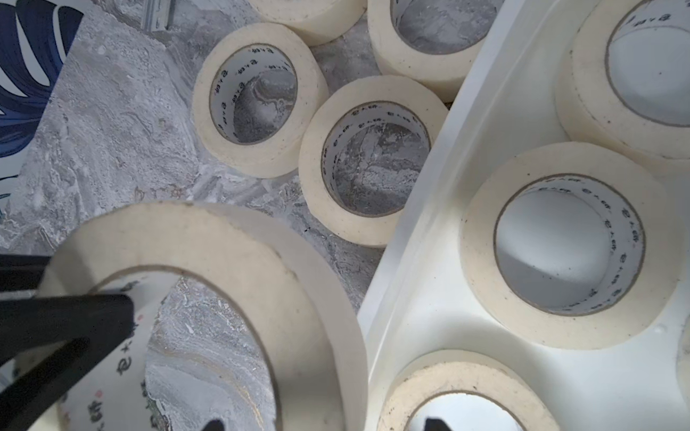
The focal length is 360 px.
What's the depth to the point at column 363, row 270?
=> 28 cm
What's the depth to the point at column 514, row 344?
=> 25 cm
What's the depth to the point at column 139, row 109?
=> 36 cm
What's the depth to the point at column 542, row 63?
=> 28 cm
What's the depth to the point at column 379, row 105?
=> 28 cm
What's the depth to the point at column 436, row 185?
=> 21 cm
